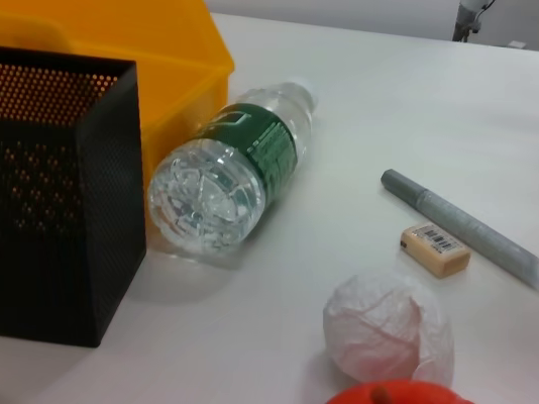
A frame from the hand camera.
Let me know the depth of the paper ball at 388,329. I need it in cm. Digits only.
24.5
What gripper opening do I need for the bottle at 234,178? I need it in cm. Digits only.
6.0
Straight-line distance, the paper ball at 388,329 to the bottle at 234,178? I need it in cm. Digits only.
11.2
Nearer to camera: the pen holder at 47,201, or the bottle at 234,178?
pen holder
